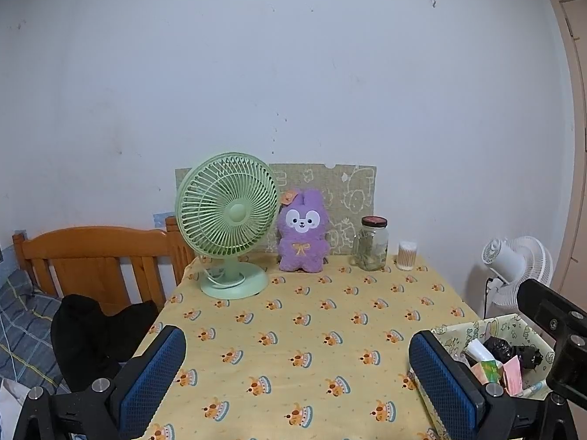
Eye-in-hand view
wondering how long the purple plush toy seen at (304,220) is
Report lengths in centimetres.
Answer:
I'd say 22.3 cm.
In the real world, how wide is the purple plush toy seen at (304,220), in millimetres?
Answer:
It's about 125 mm across.
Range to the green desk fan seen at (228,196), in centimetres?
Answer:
Looks like 48.8 cm.
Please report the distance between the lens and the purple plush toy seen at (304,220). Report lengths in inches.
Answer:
It's 28.1 in away.
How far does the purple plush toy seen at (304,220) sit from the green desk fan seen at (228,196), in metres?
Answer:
~0.270 m
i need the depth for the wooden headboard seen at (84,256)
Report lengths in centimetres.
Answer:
Depth: 76.9 cm.
